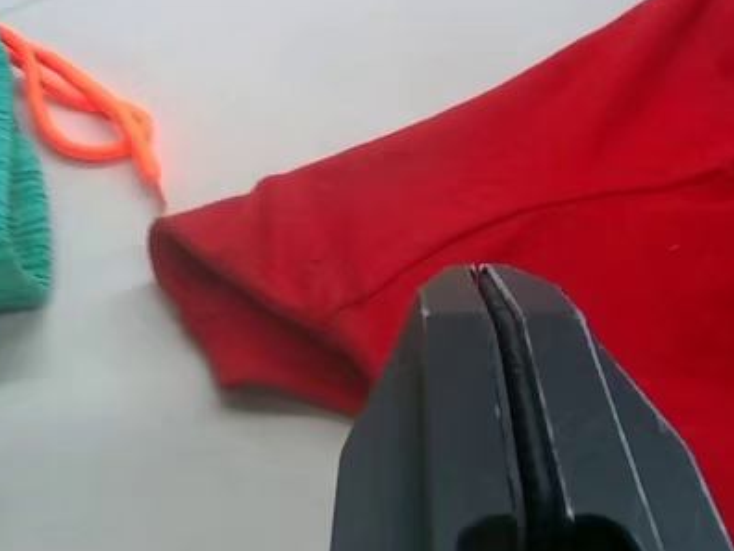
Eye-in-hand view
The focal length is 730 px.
I need the depth offset of the surface at (642, 8) relative to the surface at (558, 316), please.
189 mm

What is the distance between the camera and the red sleeve located at (288, 286)?
154 mm

is the camera less than 80 mm away from the surface at (295, 193)
No

